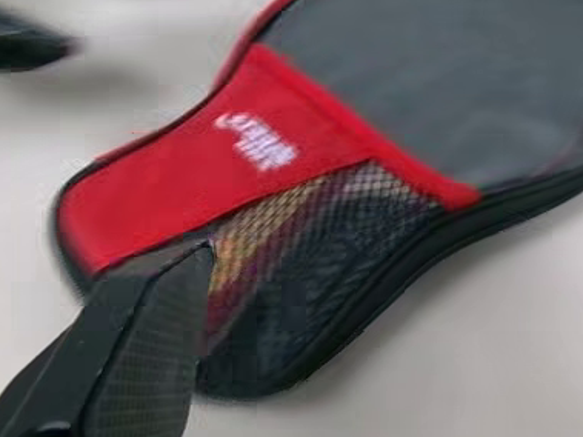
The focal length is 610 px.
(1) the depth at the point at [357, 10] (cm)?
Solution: Approximately 30 cm.
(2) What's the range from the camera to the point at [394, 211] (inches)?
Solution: Approximately 9 in.
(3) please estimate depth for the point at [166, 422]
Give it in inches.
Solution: Approximately 3 in.
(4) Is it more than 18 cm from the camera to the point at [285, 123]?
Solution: Yes.
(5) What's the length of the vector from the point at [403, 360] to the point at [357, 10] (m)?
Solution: Approximately 0.18 m.
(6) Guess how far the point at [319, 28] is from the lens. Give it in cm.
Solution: Approximately 29 cm.
